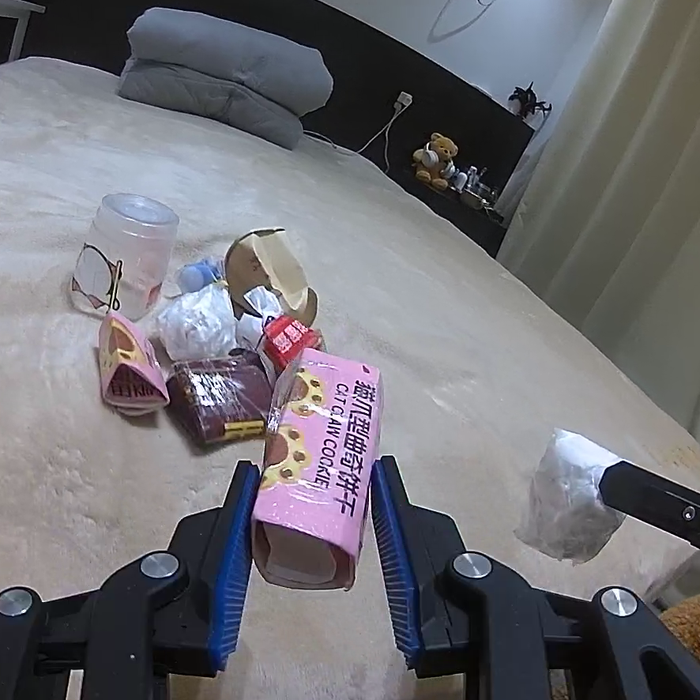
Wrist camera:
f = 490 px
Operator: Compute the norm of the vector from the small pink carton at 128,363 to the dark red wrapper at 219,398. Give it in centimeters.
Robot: 5.5 cm
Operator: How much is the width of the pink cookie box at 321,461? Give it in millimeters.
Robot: 25 mm
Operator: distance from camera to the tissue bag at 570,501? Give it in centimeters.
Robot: 17.3 cm
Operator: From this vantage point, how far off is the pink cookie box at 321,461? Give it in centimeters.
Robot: 10.9 cm
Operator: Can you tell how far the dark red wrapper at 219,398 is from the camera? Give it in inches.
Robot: 10.5 in
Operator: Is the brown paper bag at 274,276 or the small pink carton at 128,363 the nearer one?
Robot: the small pink carton
